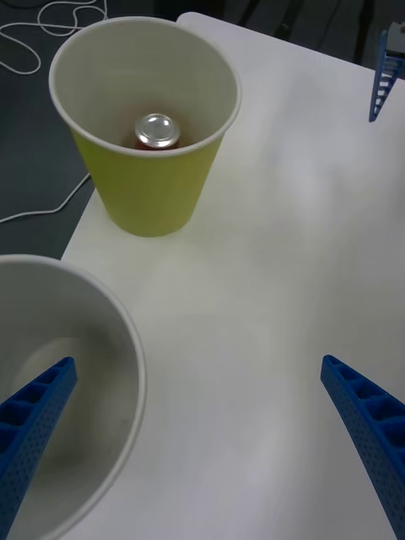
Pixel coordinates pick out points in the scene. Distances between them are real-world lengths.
Query: Estimate the distance that separates the spot at pixel (321, 16) and the spot at pixel (256, 157).
Result: About 2.23 meters apart.
Query: Estimate the distance that separates the spot at pixel (75, 282) and the spot at pixel (78, 198).
Result: About 1.25 meters apart.
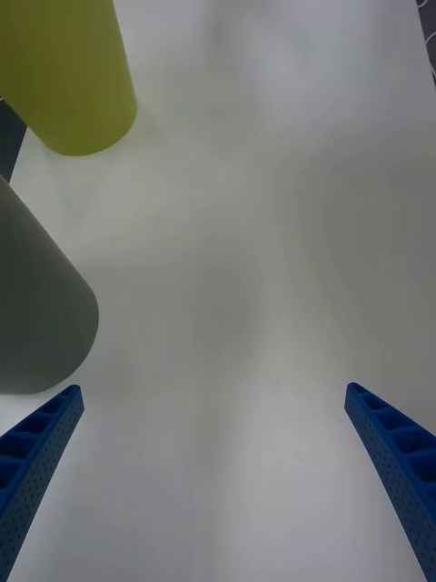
Query: Estimate the distance that separates the spot at pixel (191, 226) and the spot at pixel (219, 346).
Result: About 0.16 meters apart.
Query: Estimate the distance that separates the spot at pixel (394, 284) and the spot at pixel (269, 367).
Result: About 0.18 meters apart.
